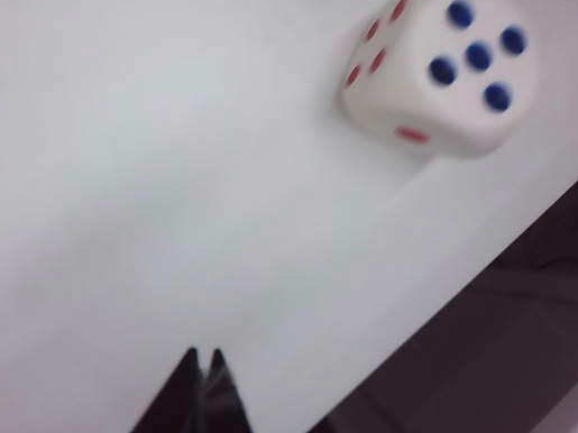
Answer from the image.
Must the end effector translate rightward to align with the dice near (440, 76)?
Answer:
Yes.
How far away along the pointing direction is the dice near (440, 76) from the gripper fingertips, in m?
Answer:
0.180 m.
